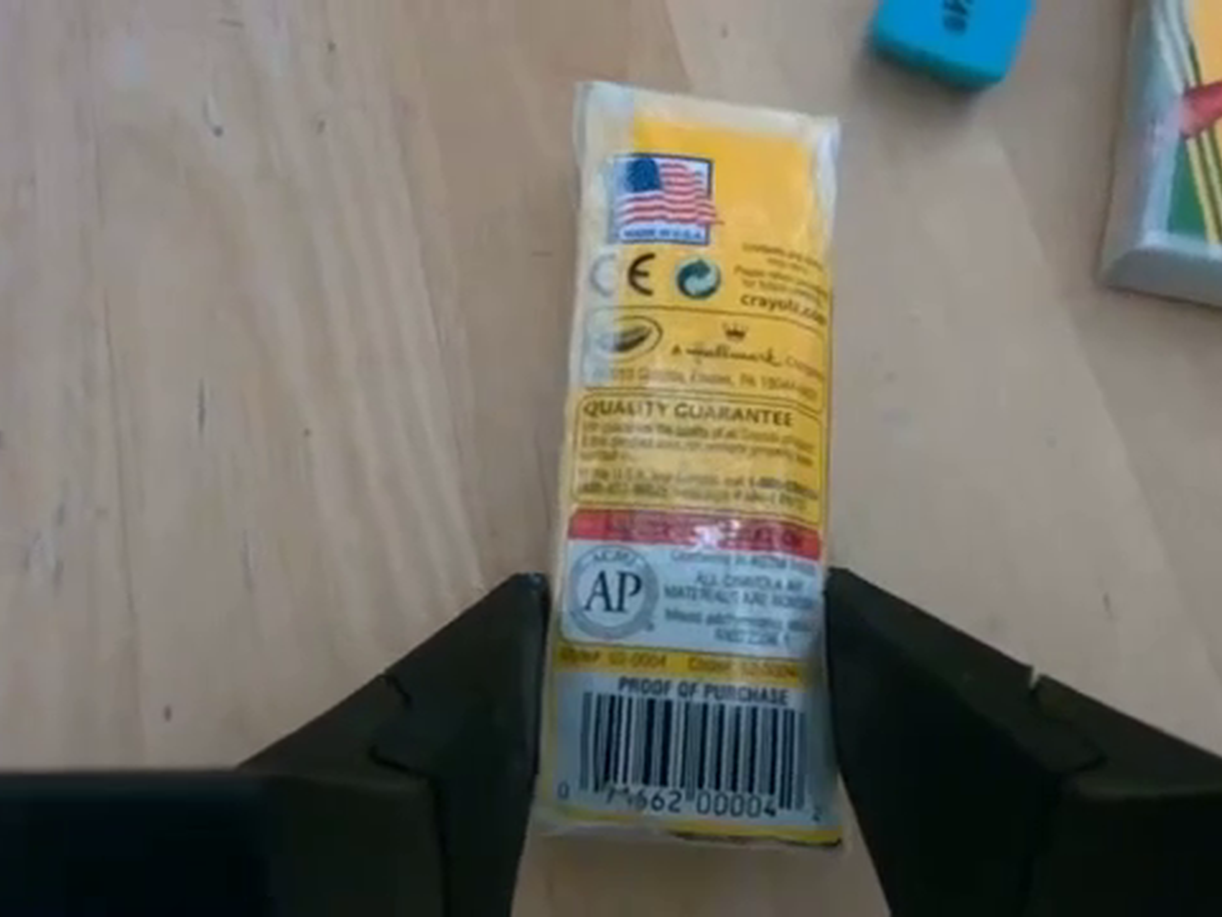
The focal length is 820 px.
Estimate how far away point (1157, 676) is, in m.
0.098
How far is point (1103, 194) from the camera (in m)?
0.111
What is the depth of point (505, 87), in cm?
11.0
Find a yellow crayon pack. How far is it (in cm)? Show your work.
Pixel: (686, 724)
Endpoints: (687, 836), (728, 106)
Span in pixels = sqrt((728 - 687)^2 + (836 - 106)^2) = 731 px
Physical span: about 8.6 cm
Distance from the camera = focal length * physical span / span in pixels = 820 * 8.6 / 731 = 9.6 cm
